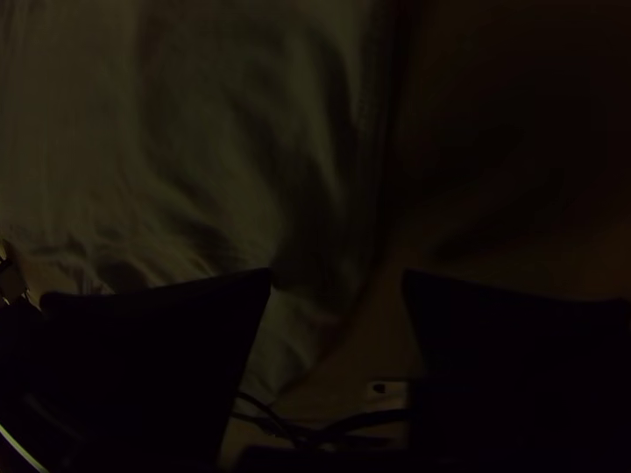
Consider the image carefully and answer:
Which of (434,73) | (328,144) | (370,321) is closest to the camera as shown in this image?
(434,73)

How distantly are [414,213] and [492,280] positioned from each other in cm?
4.9

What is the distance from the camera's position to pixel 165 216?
141 millimetres

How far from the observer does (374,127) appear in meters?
0.094

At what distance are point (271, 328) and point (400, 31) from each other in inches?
6.03

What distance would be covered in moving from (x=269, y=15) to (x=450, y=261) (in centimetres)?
11.7

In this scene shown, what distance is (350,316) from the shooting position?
14.3 centimetres

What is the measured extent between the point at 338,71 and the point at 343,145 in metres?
0.026

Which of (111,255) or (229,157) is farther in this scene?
(111,255)

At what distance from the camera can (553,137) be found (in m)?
0.078

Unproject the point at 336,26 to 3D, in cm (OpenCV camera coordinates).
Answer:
(0.6, -6.7, 8.0)

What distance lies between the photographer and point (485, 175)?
9.3 cm

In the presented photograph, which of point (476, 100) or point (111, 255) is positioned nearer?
point (476, 100)

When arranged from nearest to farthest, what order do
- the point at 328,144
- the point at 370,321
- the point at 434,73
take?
the point at 434,73
the point at 328,144
the point at 370,321

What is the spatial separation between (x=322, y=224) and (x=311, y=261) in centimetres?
1.9

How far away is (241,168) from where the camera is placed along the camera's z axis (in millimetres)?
115

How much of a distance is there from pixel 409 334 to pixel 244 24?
15.5cm

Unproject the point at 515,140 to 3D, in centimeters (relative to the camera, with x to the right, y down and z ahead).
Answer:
(6.9, -3.2, 8.4)

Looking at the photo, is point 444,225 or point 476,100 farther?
point 444,225

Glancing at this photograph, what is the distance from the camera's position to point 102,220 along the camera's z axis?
160mm

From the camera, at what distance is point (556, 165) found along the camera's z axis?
8.3 centimetres

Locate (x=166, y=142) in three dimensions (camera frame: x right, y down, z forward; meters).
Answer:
(-0.067, -0.040, 0.119)

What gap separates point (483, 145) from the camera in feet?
0.290
